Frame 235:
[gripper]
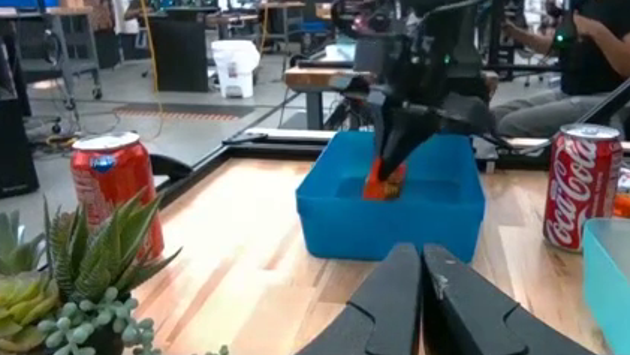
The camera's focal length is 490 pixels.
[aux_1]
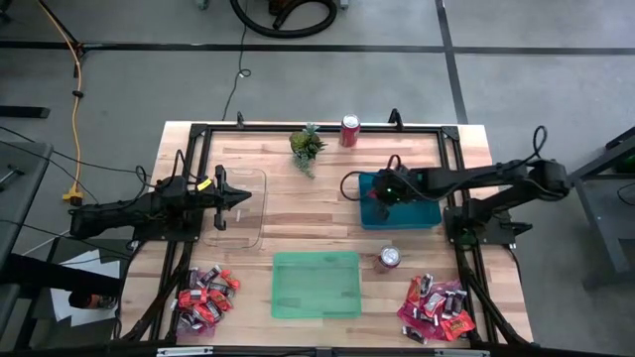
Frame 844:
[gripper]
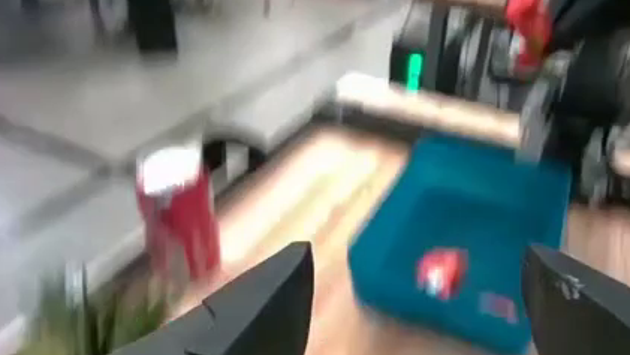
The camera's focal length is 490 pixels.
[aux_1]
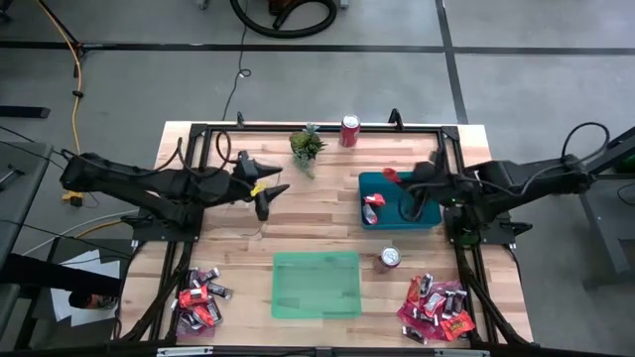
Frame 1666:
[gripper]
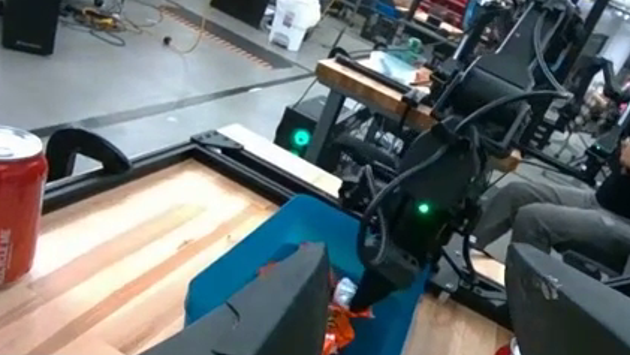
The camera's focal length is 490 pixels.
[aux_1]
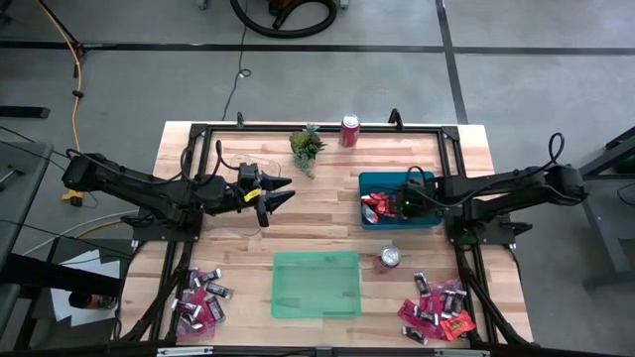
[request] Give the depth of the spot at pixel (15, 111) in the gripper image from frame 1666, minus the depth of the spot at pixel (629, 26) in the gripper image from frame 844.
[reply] 215.3cm.
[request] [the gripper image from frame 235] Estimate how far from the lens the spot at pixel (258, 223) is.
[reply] About 58.0cm.
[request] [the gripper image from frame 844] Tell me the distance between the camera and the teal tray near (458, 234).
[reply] About 55.8cm.
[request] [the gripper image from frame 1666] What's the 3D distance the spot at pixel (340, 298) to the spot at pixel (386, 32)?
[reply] About 487.3cm.
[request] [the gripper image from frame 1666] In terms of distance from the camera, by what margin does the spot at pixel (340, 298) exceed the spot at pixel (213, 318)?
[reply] About 44.7cm.
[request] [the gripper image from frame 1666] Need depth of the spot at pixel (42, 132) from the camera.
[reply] About 239.3cm.
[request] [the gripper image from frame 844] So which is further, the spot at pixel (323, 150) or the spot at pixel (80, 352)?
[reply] The spot at pixel (323, 150).
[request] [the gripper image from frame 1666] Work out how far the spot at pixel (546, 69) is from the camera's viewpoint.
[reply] About 47.4cm.
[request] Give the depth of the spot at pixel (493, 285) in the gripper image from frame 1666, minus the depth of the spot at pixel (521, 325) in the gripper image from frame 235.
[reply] 60.8cm.
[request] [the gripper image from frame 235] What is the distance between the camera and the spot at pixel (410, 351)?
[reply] About 6.0cm.
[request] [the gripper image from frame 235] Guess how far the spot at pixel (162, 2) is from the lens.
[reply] About 564.7cm.
